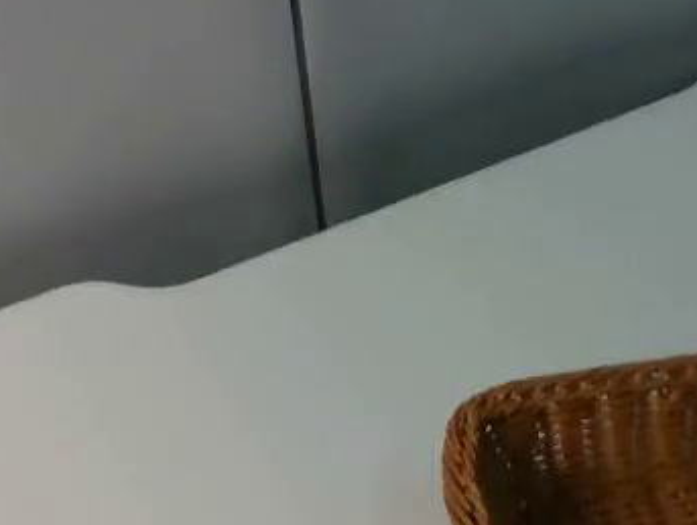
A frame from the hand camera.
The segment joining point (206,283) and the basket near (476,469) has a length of 23.3 cm.
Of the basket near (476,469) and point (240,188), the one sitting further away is point (240,188).
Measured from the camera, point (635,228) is 69.3 cm away.
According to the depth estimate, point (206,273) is 78.2 cm from the camera.
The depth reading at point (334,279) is 68.9 cm.
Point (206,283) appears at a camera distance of 69.8 cm.
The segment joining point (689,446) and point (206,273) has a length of 34.0 cm.
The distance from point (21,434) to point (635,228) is 34.5 cm.
